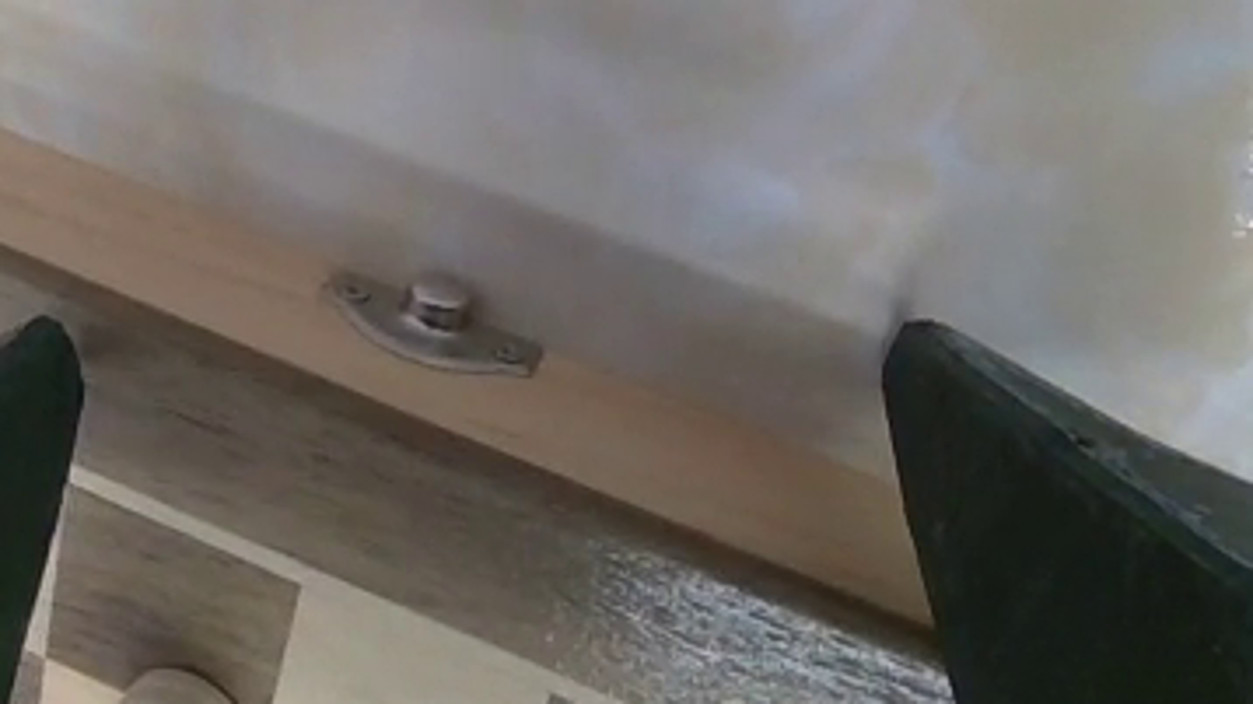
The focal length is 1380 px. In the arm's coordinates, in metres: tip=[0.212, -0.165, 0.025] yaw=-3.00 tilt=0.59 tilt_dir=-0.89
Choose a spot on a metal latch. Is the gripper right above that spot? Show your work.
Metal latch: pixel (421, 320)
Going straight down, the gripper lands at: (507, 319)
Offset right in the image: about -0.010 m
Offset up in the image: about -0.001 m
Image right, in the arm's axes = (cos(yaw), sin(yaw)) = (cos(-3.00), sin(-3.00)) = (-0.990, -0.141)
Image up, in the arm's axes = (-sin(yaw), cos(yaw)) = (0.141, -0.990)
Move = offset right * image right + offset up * image up = -0.010 * (-0.990, -0.141) + (-0.001) * (0.141, -0.990) = (0.010, 0.002) m
Goal = tip + move = (0.212, -0.165) + (0.010, 0.002) = (0.222, -0.163) m
Length of the move = sqrt(0.010^2 + 0.002^2) = 0.010 m
Lined up (within 0.02 m)? 0.010 < 0.02, so yes
